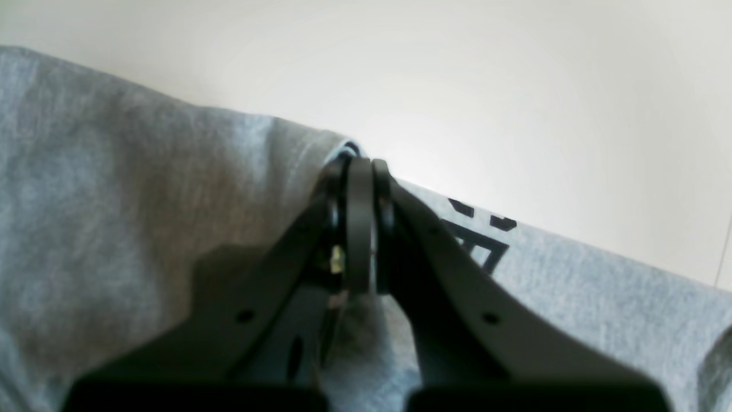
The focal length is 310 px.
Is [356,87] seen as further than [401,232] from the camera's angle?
Yes

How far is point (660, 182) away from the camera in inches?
6.63

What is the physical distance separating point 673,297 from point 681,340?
0.076 ft

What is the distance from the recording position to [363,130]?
0.15 metres

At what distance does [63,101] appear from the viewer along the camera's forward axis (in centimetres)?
13.1

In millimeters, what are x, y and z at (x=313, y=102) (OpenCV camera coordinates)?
(-26, -50, 152)

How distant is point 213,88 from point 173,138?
0.03 metres

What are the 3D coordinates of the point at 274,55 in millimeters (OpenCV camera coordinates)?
(-45, -73, 152)

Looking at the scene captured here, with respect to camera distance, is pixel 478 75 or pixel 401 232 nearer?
pixel 401 232

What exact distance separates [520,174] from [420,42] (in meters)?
0.09

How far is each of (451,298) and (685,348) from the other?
0.19m

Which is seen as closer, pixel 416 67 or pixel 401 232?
pixel 401 232

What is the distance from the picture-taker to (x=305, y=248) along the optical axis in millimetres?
78

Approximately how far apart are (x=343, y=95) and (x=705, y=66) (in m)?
0.21

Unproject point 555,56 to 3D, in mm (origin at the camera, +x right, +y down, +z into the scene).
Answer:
(101, -80, 166)

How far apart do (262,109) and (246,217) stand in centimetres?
5.3

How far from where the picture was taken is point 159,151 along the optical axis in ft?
0.44

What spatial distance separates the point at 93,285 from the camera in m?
0.13

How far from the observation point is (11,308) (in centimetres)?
12.4

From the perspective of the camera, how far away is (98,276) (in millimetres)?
130

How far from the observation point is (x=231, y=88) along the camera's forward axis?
14.9cm
